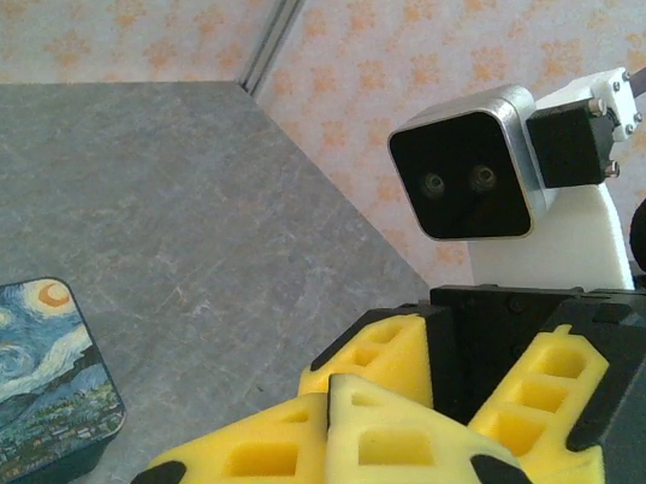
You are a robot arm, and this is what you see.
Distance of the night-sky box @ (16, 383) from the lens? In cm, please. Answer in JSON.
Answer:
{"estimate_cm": 29.5}
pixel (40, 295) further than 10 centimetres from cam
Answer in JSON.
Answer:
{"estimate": true}
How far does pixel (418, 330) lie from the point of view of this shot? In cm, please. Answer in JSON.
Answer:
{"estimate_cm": 14.8}
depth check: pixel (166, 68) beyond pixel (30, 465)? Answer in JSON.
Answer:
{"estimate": true}
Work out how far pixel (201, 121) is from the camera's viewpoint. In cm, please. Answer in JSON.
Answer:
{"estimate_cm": 71.4}
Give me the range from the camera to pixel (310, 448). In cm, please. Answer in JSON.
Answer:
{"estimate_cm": 6.8}
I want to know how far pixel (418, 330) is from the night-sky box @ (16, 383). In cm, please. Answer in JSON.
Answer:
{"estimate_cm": 27.2}
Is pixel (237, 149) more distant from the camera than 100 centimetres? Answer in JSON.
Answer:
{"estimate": false}
